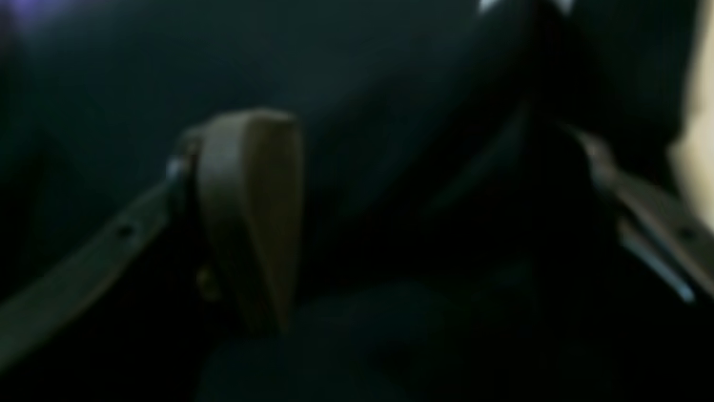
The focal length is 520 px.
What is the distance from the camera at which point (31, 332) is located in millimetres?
64

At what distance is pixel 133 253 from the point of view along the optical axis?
3.05 inches

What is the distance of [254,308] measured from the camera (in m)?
0.094

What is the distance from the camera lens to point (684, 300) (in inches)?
2.58

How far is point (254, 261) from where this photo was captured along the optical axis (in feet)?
0.290

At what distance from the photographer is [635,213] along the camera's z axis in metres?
0.077

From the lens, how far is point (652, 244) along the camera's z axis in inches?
2.83

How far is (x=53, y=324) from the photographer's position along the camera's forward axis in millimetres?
66
